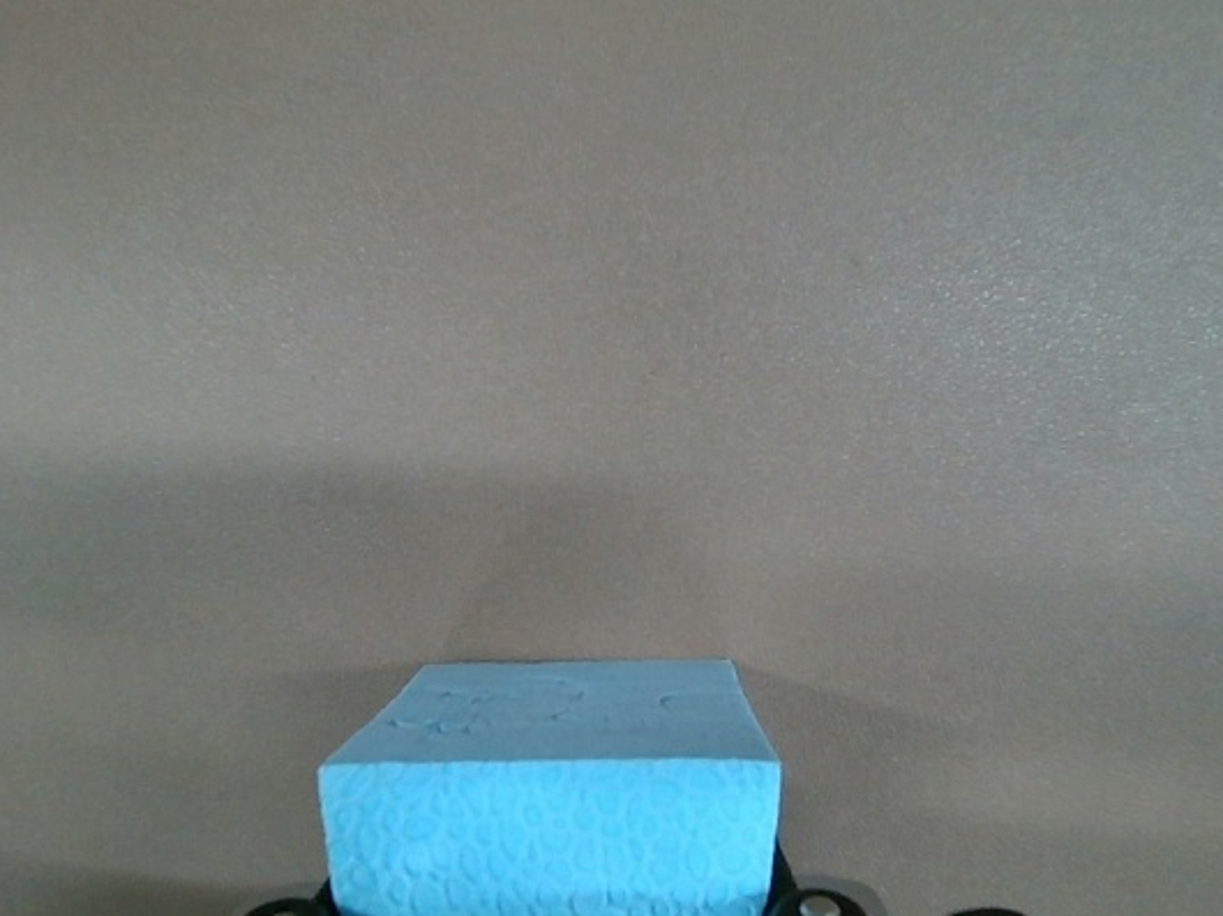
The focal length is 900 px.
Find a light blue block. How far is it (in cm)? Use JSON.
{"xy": [550, 829], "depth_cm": 11.5}
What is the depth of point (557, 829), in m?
0.12
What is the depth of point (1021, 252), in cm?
16.5
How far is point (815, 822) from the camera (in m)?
0.18
